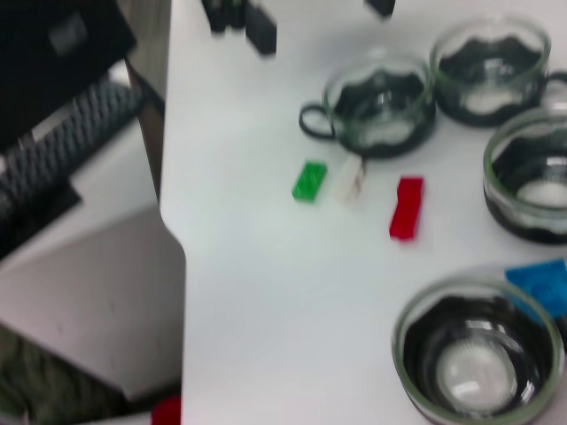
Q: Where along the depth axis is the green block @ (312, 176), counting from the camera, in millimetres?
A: 399 millimetres
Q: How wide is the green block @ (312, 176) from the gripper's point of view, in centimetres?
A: 1.8 centimetres
